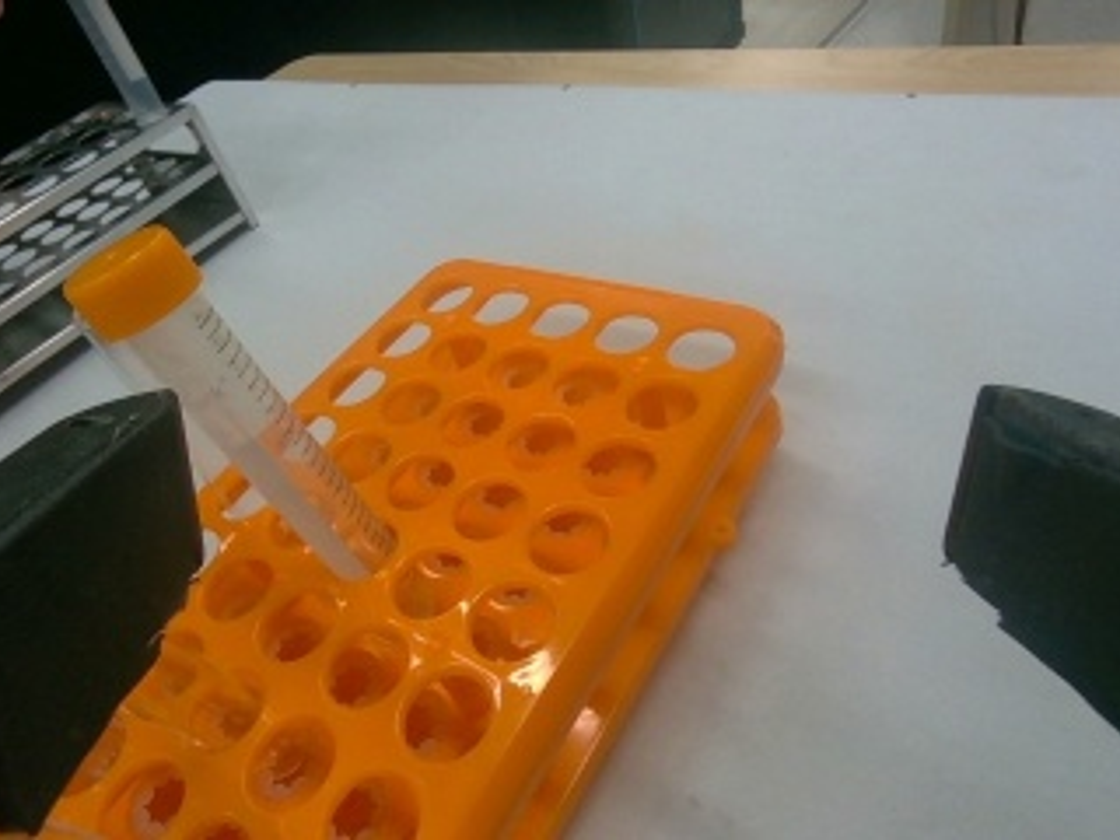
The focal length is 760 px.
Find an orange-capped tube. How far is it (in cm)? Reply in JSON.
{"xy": [155, 323], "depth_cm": 13.1}
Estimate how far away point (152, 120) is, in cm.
38.9
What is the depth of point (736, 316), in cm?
20.5
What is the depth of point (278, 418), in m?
0.152
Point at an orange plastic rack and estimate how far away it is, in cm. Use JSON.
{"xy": [547, 414], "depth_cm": 19.7}
